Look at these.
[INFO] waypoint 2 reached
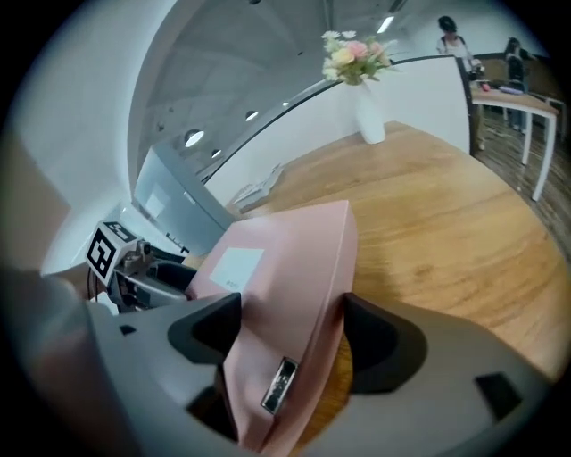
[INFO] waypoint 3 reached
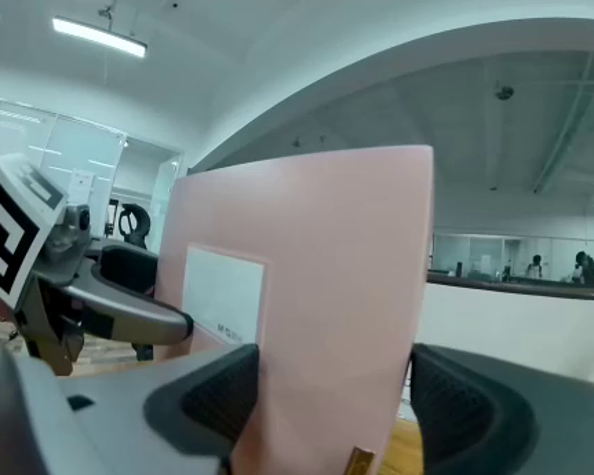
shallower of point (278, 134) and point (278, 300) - Point (278, 300)
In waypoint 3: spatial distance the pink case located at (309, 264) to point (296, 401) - 6.7 centimetres
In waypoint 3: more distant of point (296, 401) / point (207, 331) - Point (207, 331)
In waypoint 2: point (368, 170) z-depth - 25.5 centimetres
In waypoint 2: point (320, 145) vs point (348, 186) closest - Point (348, 186)
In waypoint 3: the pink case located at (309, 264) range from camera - 9.4 centimetres
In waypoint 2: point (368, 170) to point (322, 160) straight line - 22.4 centimetres
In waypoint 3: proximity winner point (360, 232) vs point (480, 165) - Point (360, 232)
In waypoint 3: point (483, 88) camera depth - 177.4 centimetres
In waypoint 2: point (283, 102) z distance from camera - 417.1 centimetres
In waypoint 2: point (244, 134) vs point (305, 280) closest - Point (305, 280)
